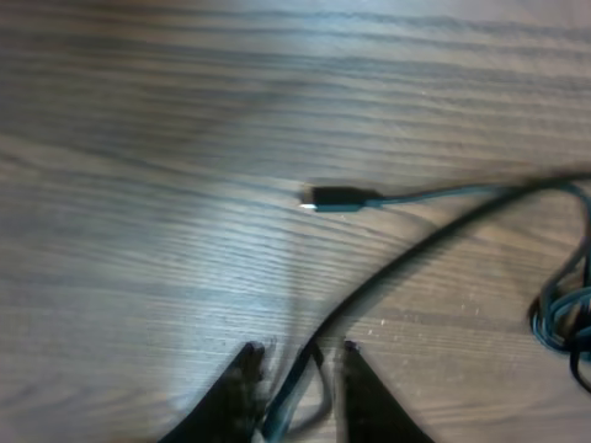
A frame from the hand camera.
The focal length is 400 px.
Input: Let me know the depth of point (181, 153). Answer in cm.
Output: 17.9
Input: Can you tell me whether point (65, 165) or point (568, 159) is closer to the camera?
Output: point (65, 165)
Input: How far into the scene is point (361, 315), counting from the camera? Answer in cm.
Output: 24.9
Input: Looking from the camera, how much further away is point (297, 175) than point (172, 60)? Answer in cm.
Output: 3.3
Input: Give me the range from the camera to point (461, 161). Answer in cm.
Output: 19.9
